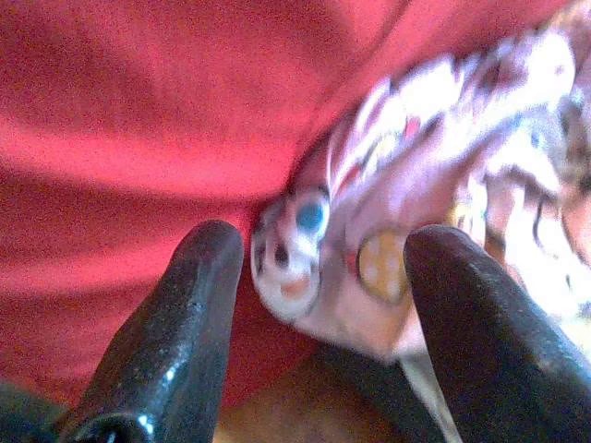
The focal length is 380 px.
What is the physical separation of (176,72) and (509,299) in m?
0.11

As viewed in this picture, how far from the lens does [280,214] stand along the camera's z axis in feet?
1.10

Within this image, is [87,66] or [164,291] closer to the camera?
[164,291]

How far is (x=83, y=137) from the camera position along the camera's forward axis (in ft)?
0.36

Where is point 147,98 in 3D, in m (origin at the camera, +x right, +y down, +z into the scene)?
(-0.046, -0.038, 0.115)

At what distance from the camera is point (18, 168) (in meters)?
0.10

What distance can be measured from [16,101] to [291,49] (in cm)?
9.4

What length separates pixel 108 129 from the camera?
0.11 metres

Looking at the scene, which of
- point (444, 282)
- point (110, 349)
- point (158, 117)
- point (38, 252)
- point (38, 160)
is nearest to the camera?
point (110, 349)

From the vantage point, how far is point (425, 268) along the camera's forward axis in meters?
0.10

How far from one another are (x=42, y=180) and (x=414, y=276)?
0.369 feet

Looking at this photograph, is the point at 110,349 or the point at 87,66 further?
the point at 87,66

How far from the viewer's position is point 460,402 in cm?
7.4

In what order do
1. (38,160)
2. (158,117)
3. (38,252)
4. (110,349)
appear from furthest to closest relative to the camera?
(38,252)
(158,117)
(38,160)
(110,349)

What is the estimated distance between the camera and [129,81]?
10.5cm

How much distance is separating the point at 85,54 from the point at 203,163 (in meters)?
0.09

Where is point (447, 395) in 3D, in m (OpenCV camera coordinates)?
(0.033, 0.038, 0.080)

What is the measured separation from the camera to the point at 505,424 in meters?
0.06

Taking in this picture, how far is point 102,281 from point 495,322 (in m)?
0.19

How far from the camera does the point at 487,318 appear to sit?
6.6 cm

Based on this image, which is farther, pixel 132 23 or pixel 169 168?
pixel 169 168

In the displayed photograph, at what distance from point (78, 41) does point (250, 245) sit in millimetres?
266

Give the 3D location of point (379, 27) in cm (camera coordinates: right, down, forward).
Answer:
(4.0, -9.2, 17.7)
